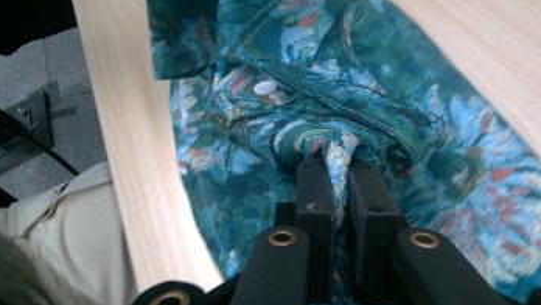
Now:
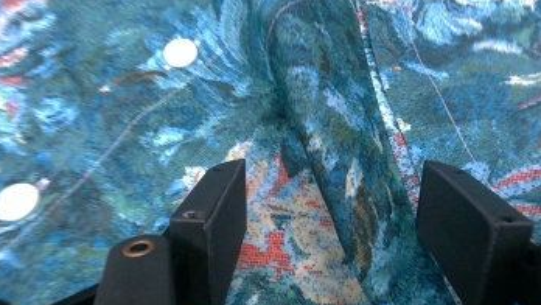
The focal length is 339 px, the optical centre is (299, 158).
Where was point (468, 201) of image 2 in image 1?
on the gripper
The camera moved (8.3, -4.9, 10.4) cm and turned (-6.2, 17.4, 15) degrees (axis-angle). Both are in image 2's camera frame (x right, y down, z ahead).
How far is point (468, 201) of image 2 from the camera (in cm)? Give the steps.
Same point in image 1: it moves with the camera, so can't triangulate
Depth by eye ≈ 7.3 cm
